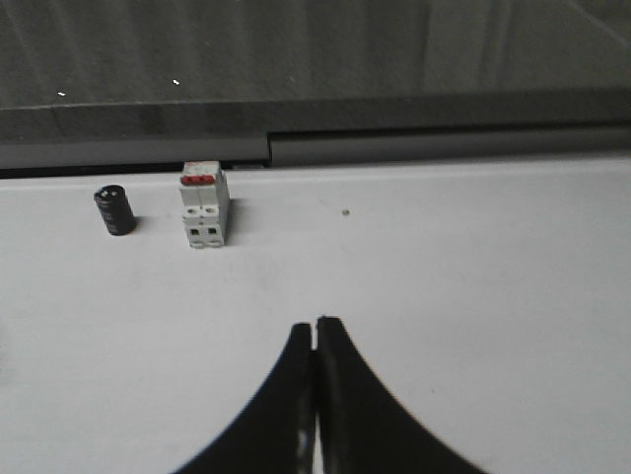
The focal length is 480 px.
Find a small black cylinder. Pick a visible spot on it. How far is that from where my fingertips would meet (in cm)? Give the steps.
Where the fingertips would meet: pixel (324, 359), depth ≈ 11.7 cm
Small black cylinder: pixel (110, 197), depth ≈ 48.8 cm
Forward = object depth − fingertip depth = 48.8 − 11.7 = 37.1 cm
Right of the fingertips ≈ -20.4 cm
Down from the fingertips ≈ -5.9 cm
Total distance = √(forward² + right² + down²) = √(37.1² + (-20.4)² + (-5.9)²) = 42.7 cm
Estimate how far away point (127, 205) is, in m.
0.503
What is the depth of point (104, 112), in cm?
53.1
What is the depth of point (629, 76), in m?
0.549
